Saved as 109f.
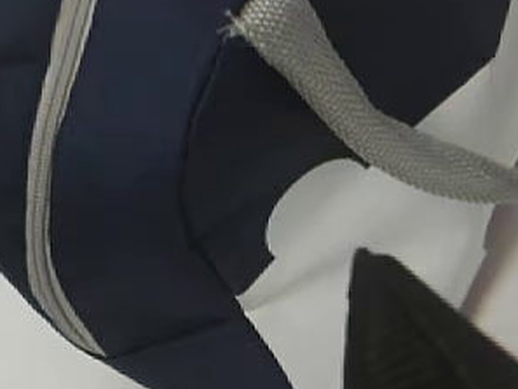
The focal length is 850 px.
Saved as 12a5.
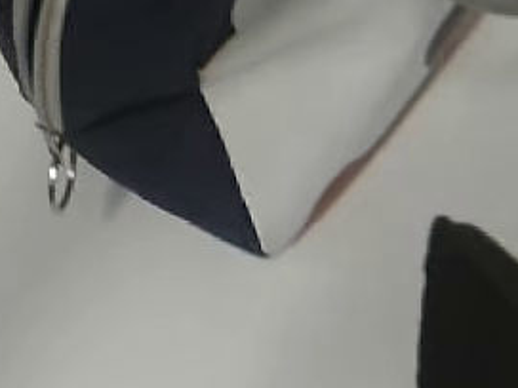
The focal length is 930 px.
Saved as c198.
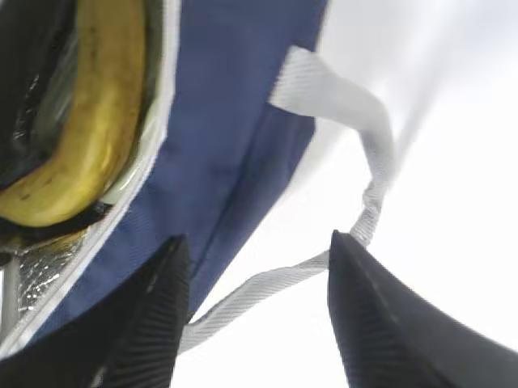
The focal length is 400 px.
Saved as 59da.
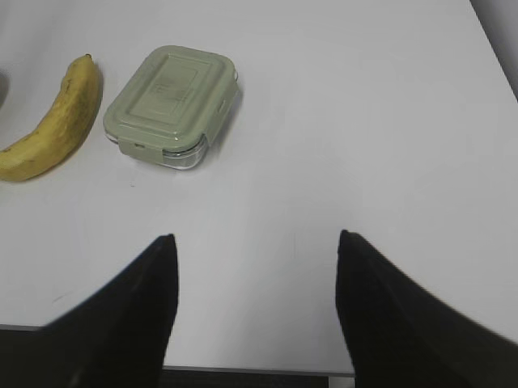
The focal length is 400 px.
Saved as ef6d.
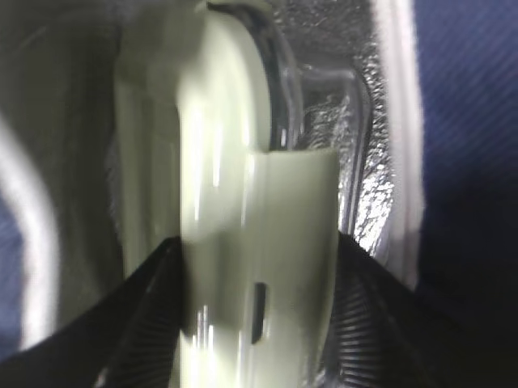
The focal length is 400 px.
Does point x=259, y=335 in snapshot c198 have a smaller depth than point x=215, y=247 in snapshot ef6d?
no
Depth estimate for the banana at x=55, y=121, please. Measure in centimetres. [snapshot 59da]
approximately 41.0 cm
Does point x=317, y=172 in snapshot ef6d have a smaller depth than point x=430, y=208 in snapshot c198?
yes
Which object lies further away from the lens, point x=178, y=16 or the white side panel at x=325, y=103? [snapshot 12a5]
the white side panel at x=325, y=103
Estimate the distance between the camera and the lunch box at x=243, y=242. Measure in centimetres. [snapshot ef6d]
approximately 9.1 cm
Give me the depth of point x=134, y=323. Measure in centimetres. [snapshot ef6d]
approximately 7.4 cm
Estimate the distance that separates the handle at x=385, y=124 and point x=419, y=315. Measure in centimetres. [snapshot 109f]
approximately 14.4 cm
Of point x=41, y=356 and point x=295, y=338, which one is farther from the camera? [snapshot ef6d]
point x=295, y=338
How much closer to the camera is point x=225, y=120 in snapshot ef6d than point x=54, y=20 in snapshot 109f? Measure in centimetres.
14.7 cm
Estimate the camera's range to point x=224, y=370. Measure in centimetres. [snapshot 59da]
approximately 31.4 cm
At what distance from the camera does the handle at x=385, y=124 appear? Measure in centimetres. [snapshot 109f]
approximately 24.1 cm
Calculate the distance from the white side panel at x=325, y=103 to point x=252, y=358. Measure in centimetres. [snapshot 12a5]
approximately 10.7 cm
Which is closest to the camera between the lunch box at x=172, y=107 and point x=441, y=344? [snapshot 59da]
point x=441, y=344
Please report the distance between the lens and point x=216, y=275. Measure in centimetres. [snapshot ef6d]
approximately 9.8 cm
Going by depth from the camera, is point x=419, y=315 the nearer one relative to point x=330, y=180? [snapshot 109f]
yes
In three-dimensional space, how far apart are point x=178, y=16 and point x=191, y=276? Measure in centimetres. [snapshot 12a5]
approximately 15.5 cm
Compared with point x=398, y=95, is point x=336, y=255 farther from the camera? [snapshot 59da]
no
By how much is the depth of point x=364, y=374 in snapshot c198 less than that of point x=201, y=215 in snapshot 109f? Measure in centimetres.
15.1 cm
